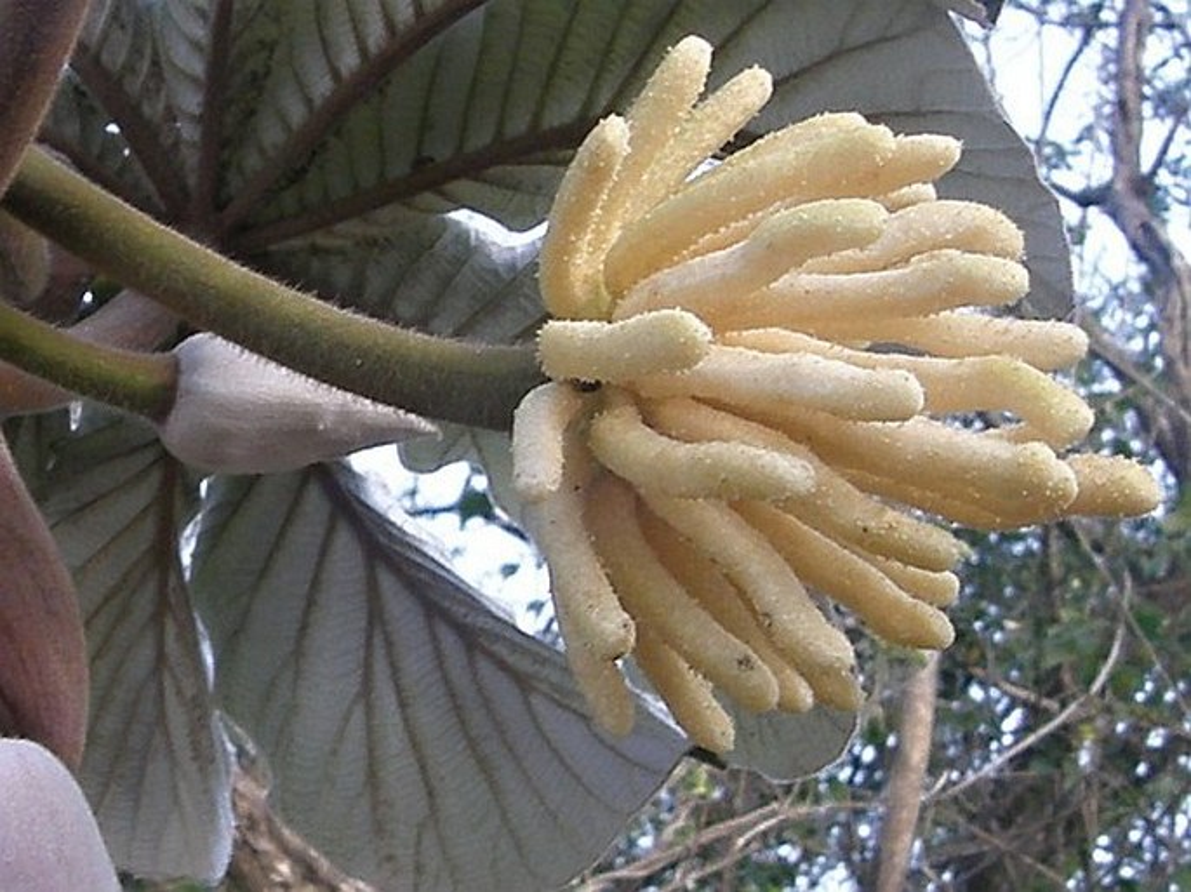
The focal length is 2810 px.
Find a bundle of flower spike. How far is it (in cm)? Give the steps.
Location: (779, 399)
Opposite edges: (727, 748), (769, 75)
Size in the image = √((769 − 727)² + (748 − 75)²) = 674 px
Actual size ≈ 10.0 cm
Depth = focal length × actual size / size in the image = 2810 × 10.0 / 674 = 41.7 cm
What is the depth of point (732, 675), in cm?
41.1
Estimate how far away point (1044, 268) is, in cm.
52.9
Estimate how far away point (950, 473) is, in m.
0.41
